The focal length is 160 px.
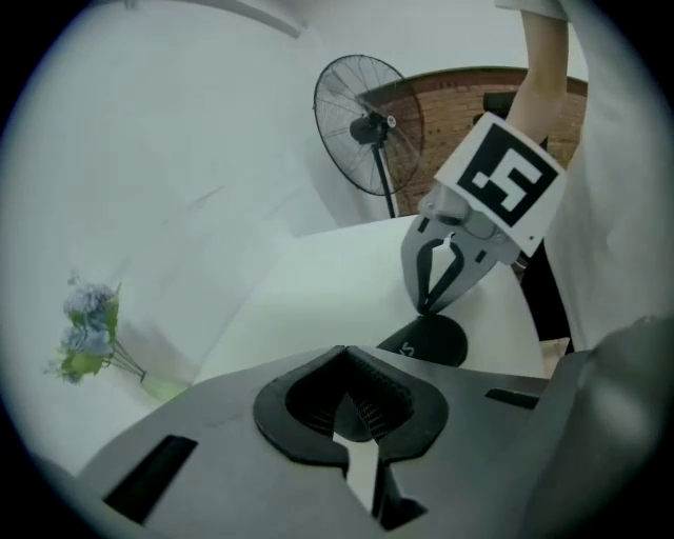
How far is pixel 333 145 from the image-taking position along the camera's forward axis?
59.9cm

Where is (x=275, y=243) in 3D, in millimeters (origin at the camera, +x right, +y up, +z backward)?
(-230, 88, -528)

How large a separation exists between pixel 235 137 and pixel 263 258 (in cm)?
42.3

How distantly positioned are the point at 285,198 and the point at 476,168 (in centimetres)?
62.3

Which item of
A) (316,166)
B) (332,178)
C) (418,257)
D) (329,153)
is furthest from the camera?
(332,178)

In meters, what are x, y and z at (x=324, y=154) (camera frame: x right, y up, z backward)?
(-0.099, 0.682, -0.826)

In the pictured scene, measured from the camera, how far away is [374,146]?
783mm

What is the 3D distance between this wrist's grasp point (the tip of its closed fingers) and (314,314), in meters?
0.19

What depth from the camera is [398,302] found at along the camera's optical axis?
236 mm

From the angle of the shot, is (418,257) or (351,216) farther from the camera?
(351,216)

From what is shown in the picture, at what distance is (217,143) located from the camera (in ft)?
1.08

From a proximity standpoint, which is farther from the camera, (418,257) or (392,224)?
(392,224)

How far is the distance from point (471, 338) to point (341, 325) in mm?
183

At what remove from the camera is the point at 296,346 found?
0.25 m

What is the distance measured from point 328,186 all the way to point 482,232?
0.87 metres

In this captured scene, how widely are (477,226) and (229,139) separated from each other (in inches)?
25.64

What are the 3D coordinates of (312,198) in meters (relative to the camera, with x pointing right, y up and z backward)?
(-0.139, 0.337, -0.717)

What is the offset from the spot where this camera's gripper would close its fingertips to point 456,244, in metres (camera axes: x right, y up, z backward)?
(0.101, 0.076, -0.021)

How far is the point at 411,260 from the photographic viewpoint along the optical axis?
0.545 ft

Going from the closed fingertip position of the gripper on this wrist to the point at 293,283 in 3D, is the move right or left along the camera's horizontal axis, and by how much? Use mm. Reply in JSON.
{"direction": "left", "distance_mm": 127}

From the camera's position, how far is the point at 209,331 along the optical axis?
0.32 meters

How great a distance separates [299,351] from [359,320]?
0.11 meters

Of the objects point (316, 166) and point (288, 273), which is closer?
point (288, 273)

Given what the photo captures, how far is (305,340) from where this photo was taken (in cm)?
25.0

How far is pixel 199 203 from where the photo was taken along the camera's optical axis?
0.31m

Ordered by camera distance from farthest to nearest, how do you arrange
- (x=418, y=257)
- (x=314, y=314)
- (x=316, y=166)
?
(x=316, y=166) > (x=314, y=314) > (x=418, y=257)

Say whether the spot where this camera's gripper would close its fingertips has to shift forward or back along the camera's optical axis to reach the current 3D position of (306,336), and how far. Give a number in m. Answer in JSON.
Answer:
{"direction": "forward", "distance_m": 0.146}
